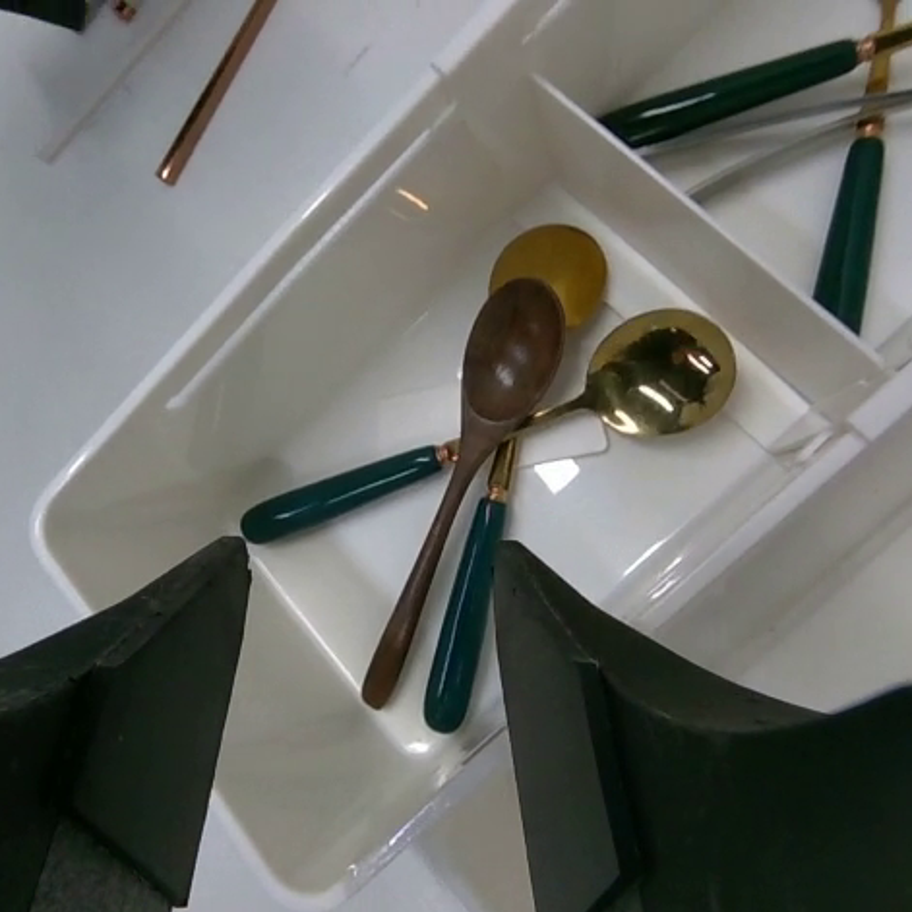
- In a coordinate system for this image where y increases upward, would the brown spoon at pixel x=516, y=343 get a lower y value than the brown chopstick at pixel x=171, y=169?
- yes
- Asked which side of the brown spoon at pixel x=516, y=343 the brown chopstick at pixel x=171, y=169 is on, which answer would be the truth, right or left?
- left
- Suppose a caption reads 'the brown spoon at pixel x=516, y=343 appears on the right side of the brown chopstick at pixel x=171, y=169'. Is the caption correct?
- yes
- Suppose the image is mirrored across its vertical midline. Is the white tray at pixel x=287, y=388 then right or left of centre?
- right
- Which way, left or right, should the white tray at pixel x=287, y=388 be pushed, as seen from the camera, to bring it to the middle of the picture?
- right
